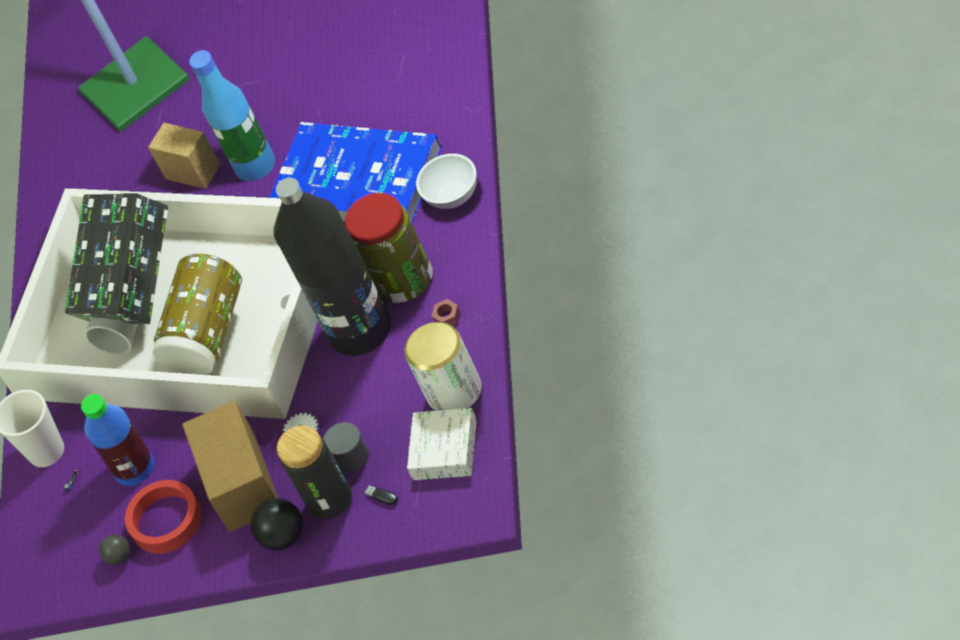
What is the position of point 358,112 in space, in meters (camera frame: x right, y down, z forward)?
(-0.170, -0.290, 4.372)

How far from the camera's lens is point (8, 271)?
560.8 cm

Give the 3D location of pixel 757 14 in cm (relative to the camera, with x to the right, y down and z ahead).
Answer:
(48.7, -53.6, 549.0)

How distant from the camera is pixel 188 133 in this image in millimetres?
4332

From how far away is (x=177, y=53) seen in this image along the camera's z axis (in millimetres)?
4532

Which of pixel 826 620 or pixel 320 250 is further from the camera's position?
pixel 826 620

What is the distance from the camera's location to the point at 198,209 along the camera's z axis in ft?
14.005

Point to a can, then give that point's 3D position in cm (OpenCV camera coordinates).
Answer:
(443, 367), at (-4.6, 6.0, 394.3)

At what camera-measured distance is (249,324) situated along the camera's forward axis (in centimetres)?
419.9

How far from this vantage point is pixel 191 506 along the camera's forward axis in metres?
4.022

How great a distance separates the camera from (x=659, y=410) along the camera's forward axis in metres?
5.058

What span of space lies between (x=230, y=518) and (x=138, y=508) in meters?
0.140

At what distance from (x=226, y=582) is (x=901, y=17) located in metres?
1.970

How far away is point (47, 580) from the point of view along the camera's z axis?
4.045 metres

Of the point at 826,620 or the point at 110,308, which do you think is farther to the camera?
the point at 826,620

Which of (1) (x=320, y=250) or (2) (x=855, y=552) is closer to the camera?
(1) (x=320, y=250)

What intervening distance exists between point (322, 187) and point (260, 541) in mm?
570

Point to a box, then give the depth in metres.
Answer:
(116,258), 4.162 metres

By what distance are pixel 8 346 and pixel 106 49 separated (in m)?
0.582
